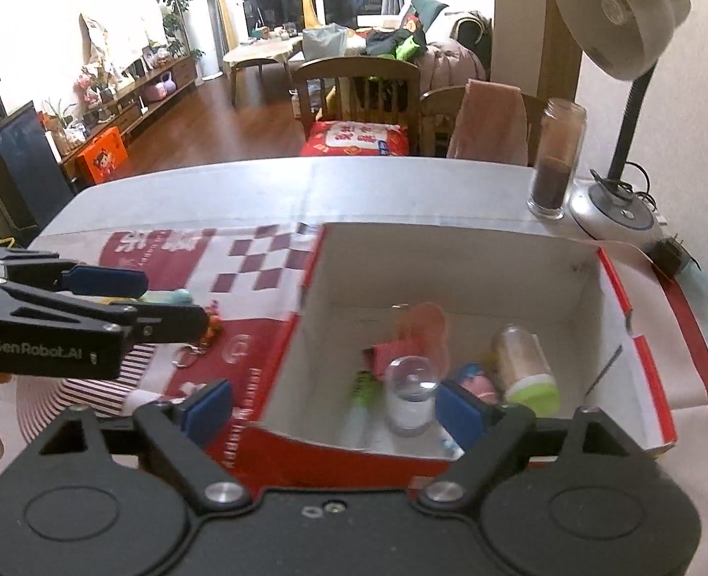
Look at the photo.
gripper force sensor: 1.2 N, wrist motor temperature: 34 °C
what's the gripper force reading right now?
1.2 N
Report the depth value at the spot at (88, 391). Measure in cm. Roughly is fine. Write numbers in words.
thirty-three centimetres
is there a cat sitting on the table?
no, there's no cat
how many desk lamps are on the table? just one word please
one
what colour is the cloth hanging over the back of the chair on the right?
it's a pinkish colour.
Tell me how far into the scene the point at (51, 97) sits, measured from the camera. Measure in cm. Roughly is fine. Write numbers in words.
one hundred ninety-one centimetres
